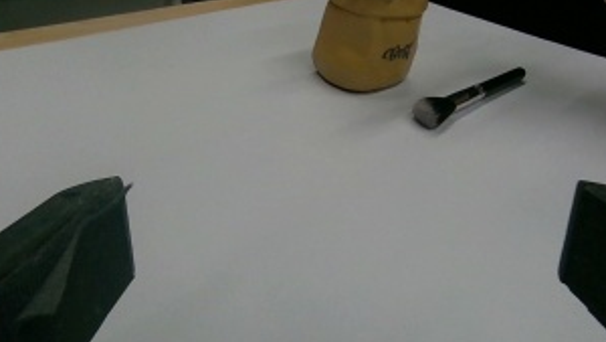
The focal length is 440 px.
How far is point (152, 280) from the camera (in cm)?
18.6
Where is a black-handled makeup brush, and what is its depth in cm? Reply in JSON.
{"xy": [433, 110], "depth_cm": 30.4}
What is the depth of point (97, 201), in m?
0.078
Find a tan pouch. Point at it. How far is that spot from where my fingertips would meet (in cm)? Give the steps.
Where the fingertips would meet: at (338, 201), depth ≈ 11.4 cm
Tan pouch: at (364, 49), depth ≈ 32.3 cm
Forward = object depth - fingertip depth = 32.3 - 11.4 = 20.9 cm
Right of the fingertips ≈ 3.7 cm
Down from the fingertips ≈ -9.8 cm
Total distance = sqrt(forward^2 + right^2 + down^2) = sqrt(20.9^2 + 3.7^2 + (-9.8)^2) = 23.4 cm
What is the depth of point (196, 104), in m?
0.311
